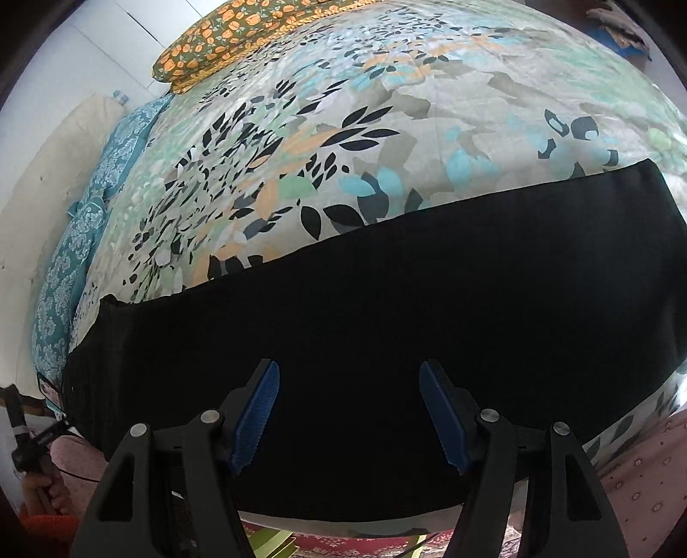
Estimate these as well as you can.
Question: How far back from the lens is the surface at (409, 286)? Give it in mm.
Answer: 136 millimetres

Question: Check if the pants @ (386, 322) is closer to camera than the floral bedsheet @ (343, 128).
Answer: Yes

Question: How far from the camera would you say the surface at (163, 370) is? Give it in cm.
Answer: 19.9 centimetres

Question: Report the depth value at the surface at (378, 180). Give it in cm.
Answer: 18.7 centimetres

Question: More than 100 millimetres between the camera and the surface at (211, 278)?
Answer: Yes

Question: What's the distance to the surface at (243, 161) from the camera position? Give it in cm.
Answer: 29.1 centimetres

